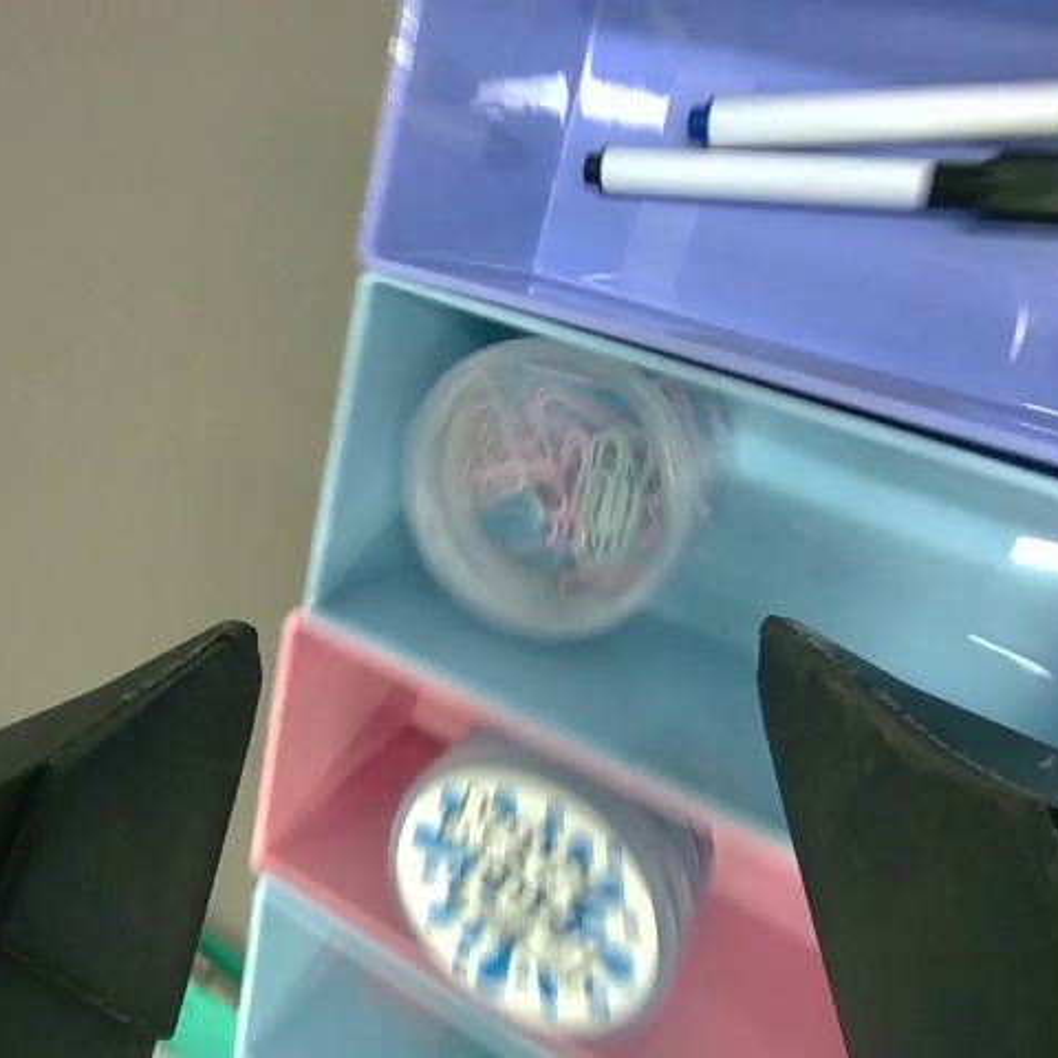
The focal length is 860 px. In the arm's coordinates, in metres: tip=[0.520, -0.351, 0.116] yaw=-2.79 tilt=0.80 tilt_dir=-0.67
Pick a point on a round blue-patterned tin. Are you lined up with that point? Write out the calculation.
Round blue-patterned tin: at (547, 891)
Where the gripper would land, going straight down: (581, 594)
Gap right in the picture ≈ 0.003 m
Gap up in the picture ≈ -0.056 m
Picture right, in the arm's axes = (cos(yaw), sin(yaw)) = (cos(-2.79), sin(-2.79)) = (-0.939, -0.344)
Picture up, in the arm's axes = (-sin(yaw), cos(yaw)) = (0.344, -0.939)
Move = gap right * picture right + gap up * picture up = 0.003 * (-0.939, -0.344) + (-0.056) * (0.344, -0.939) = (-0.022, 0.052) m
New position = tip + move = (0.520, -0.351) + (-0.022, 0.052) = (0.498, -0.299) m
Length of the move = sqrt((-0.022)^2 + 0.052^2) = 0.056 m
Lined up (within 0.02 m)? 0.056 >= 0.02, so no
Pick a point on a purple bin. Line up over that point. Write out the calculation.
Purple bin: at (1023, 342)
Where the gripper would land, going straight down: (581, 594)
Gap right in the picture ≈ 0.075 m
Gap up in the picture ≈ 0.049 m
Picture right, in the arm's axes = (cos(yaw), sin(yaw)) = (cos(-2.79), sin(-2.79)) = (-0.939, -0.344)
Picture up, in the arm's axes = (-sin(yaw), cos(yaw)) = (0.344, -0.939)
Move = gap right * picture right + gap up * picture up = 0.075 * (-0.939, -0.344) + 0.049 * (0.344, -0.939) = (-0.054, -0.072) m
New position = tip + move = (0.520, -0.351) + (-0.054, -0.072) = (0.466, -0.423) m
Length of the move = sqrt((-0.054)^2 + (-0.072)^2) = 0.090 m
Lined up before the move (within 0.02 m)? 0.090 >= 0.02, so no
